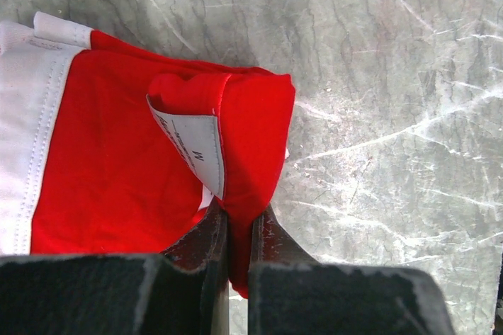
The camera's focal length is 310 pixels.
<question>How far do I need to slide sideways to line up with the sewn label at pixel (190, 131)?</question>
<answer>Just about 0.7in to the left.</answer>
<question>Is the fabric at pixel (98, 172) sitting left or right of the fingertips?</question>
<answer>That's left.</answer>
